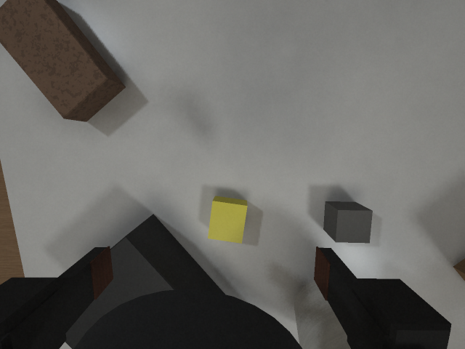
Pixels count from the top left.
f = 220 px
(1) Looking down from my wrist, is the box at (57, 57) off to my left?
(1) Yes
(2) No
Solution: 1
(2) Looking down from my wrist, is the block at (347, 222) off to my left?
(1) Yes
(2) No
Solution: 2
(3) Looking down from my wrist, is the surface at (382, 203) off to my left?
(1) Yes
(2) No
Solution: 2
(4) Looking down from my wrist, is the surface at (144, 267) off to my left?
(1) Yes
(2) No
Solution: 1
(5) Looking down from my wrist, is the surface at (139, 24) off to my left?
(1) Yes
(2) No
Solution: 1
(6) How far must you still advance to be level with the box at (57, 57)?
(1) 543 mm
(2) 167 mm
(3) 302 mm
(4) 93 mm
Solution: 4
